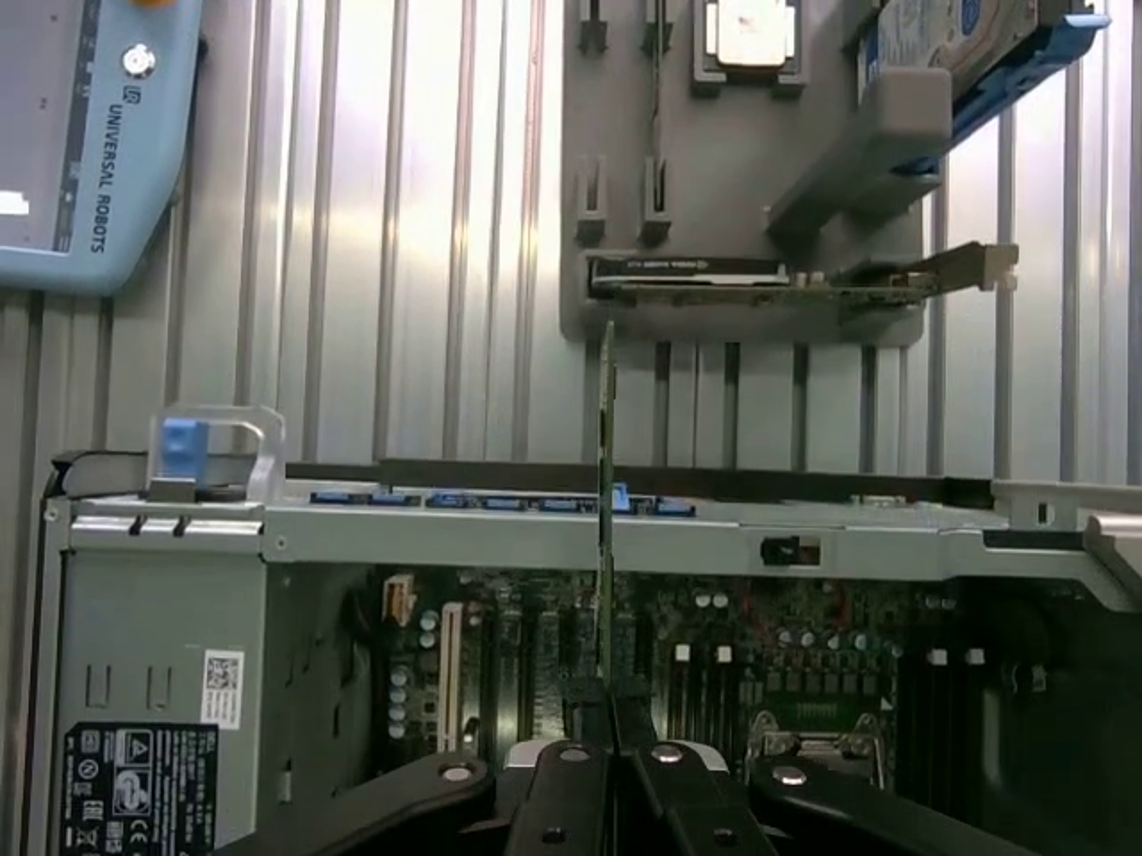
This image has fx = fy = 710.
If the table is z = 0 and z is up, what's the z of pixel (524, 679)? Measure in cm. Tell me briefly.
Its height is 1.9 centimeters.
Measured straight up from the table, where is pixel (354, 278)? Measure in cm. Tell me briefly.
Its height is 0.0 centimeters.
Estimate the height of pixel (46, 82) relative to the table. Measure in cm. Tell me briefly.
It's 2.9 centimeters up.
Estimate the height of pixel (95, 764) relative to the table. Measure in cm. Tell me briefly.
It's 16.3 centimeters up.
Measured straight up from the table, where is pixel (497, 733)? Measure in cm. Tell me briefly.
It's 2.1 centimeters up.
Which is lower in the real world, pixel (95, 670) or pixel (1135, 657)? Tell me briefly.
Pixel (1135, 657) is lower.
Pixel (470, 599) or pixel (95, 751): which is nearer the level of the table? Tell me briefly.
Pixel (470, 599) is lower.
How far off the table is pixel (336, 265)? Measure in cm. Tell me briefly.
It's 0.0 centimeters up.
